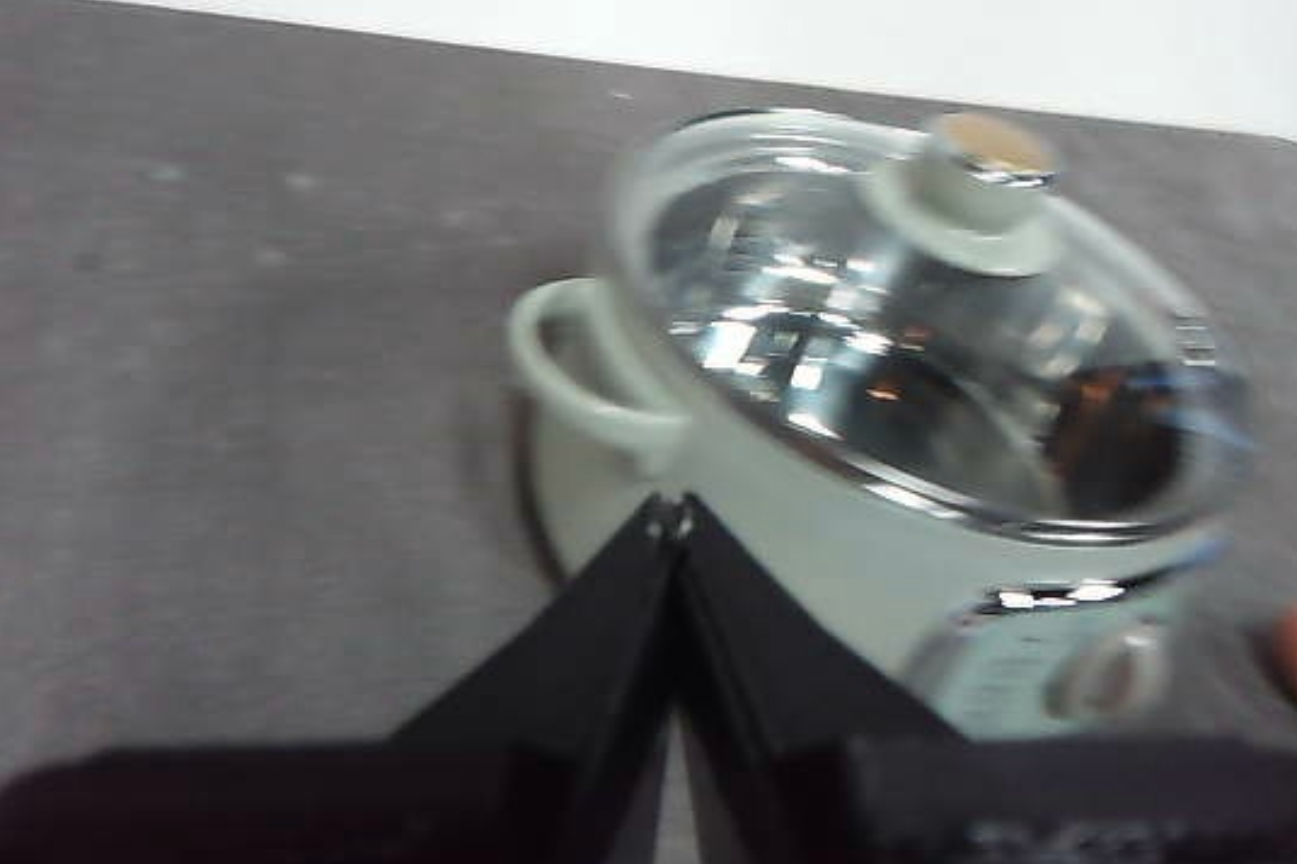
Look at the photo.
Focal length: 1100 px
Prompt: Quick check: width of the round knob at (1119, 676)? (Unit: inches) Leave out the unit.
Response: 1.4

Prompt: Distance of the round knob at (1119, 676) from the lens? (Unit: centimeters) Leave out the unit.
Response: 32.4

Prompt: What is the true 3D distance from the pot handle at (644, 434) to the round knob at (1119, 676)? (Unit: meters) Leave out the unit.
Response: 0.157

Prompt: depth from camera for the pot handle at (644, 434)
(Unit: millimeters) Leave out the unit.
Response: 318

